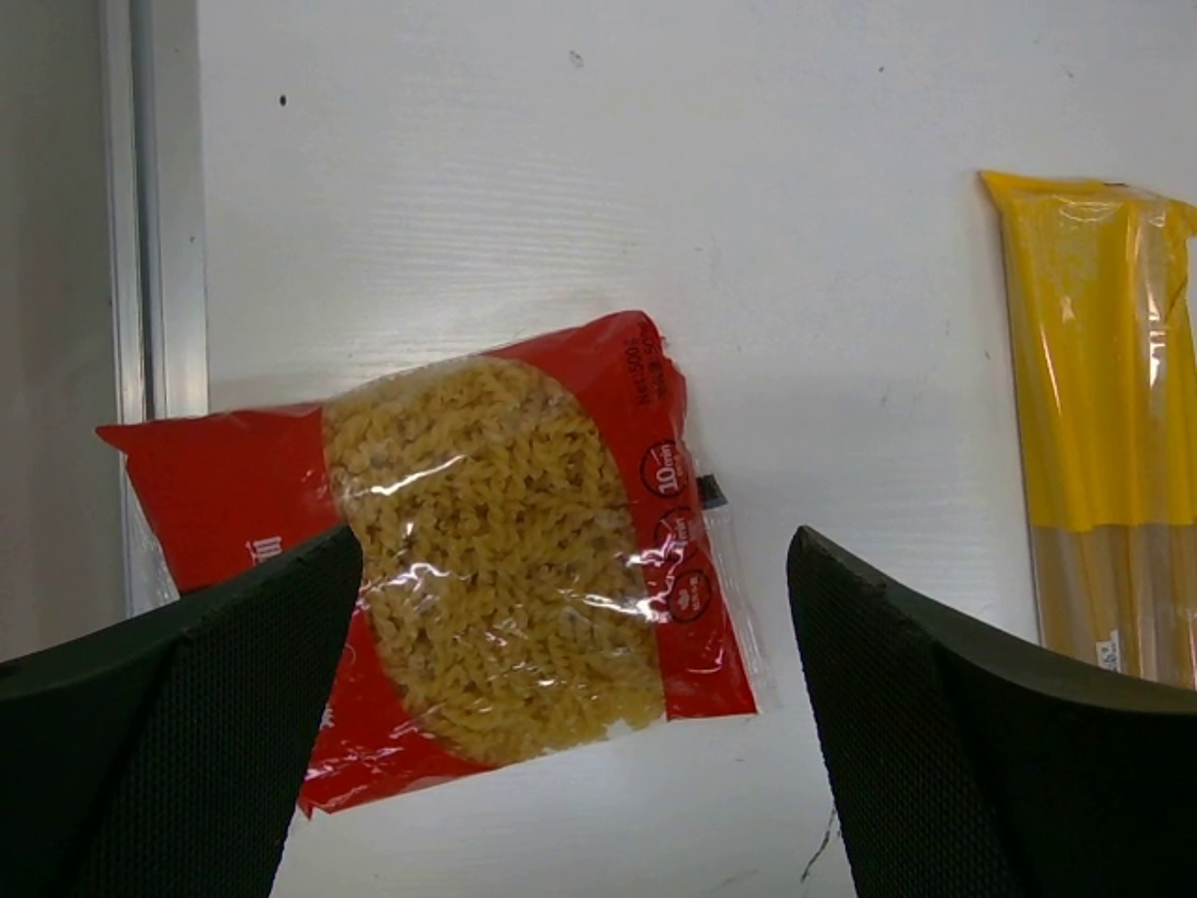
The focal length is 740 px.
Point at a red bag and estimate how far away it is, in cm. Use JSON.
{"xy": [543, 608], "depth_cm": 27.9}
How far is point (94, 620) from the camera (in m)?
0.33
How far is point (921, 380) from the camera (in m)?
0.32
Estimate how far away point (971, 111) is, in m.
0.31
